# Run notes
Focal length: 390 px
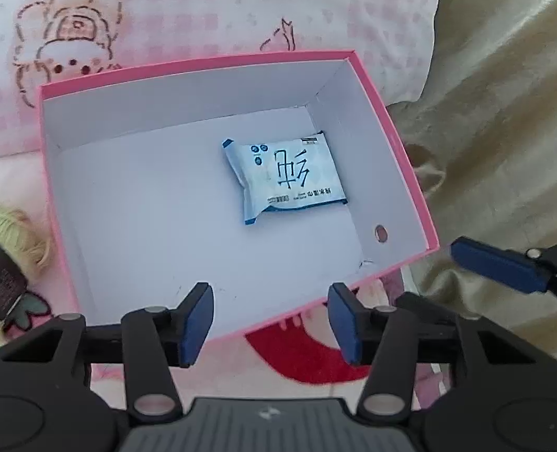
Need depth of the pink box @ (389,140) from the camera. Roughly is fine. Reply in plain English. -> I'd estimate 34 cm.
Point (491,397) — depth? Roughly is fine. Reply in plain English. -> 6 cm or so.
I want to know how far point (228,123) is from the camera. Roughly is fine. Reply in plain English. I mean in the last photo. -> The camera is 40 cm from point (228,123).
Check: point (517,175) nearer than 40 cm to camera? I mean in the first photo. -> No.
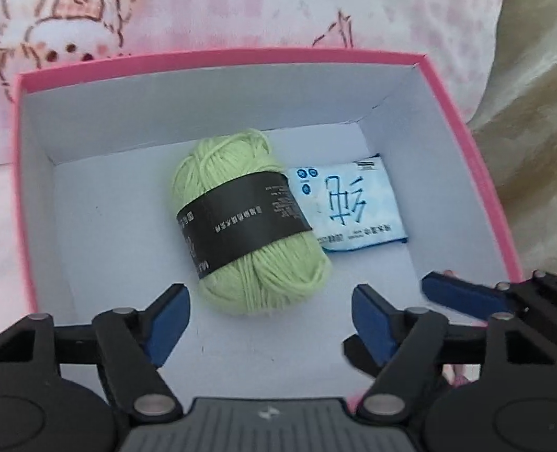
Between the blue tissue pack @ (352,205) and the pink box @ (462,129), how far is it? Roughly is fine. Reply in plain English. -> I'd say 11 cm.
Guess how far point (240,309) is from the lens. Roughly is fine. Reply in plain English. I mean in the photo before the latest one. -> 35 cm.
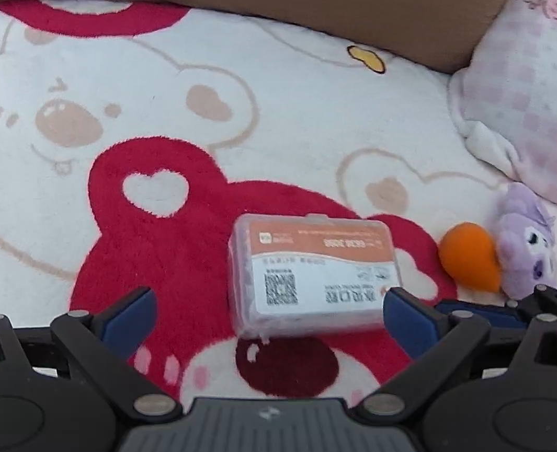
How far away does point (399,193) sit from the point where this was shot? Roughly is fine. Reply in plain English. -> Looks like 27 cm.
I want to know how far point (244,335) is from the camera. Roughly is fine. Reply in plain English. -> Approximately 18 cm.
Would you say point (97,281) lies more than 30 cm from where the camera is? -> No.
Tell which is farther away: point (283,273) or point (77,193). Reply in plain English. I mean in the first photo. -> Probably point (283,273).
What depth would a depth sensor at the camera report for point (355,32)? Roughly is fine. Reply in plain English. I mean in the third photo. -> Maybe 33 cm.
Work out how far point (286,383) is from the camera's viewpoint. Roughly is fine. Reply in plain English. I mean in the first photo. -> I'd estimate 35 cm.
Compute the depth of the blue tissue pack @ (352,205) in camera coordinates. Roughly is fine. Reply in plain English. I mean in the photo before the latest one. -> 31 cm or so.
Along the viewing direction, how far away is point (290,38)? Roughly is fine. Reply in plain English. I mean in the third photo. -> Roughly 32 cm.
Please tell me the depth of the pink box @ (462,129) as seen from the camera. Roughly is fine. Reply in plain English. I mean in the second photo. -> Its depth is about 26 cm.
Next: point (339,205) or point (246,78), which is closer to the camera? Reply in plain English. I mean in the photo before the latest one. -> Point (246,78), I think.
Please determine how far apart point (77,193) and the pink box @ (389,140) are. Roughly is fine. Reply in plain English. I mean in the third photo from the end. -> approx 29 cm
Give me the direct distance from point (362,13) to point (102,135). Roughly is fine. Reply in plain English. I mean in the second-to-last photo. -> My estimate is 23 cm.
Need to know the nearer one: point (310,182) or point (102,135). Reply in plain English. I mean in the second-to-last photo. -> Point (102,135) is closest.
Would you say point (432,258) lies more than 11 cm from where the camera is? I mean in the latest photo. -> Yes.
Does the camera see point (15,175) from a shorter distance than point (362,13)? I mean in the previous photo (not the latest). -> Yes.
